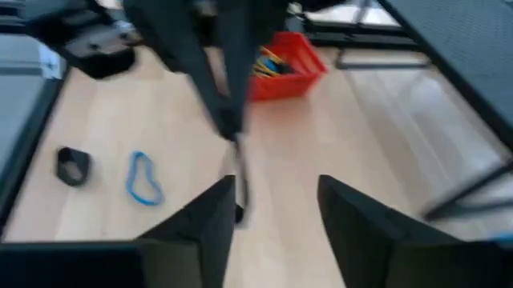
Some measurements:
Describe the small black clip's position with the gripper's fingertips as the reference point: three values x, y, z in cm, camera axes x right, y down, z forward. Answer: [-22.7, -0.2, 19.3]
